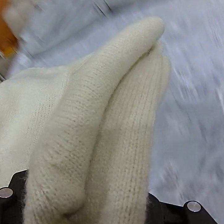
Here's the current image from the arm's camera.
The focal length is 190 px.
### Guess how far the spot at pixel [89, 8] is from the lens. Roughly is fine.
around 113 centimeters

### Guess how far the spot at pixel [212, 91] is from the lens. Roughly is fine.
around 48 centimeters

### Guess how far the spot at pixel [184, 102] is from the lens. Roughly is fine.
around 50 centimeters

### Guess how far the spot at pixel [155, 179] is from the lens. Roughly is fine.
around 40 centimeters

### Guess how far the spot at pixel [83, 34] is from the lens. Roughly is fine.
around 109 centimeters

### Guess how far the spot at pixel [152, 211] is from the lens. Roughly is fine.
around 8 centimeters

